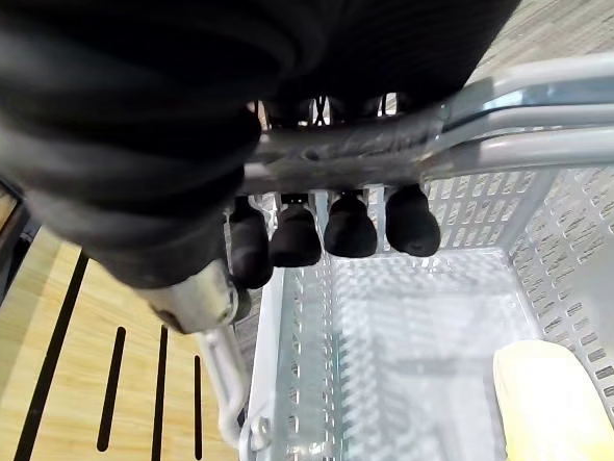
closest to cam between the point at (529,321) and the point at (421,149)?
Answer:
the point at (421,149)
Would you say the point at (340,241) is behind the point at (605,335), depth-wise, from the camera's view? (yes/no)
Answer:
no
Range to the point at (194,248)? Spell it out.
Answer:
seven centimetres
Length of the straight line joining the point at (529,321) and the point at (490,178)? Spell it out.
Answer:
sixteen centimetres
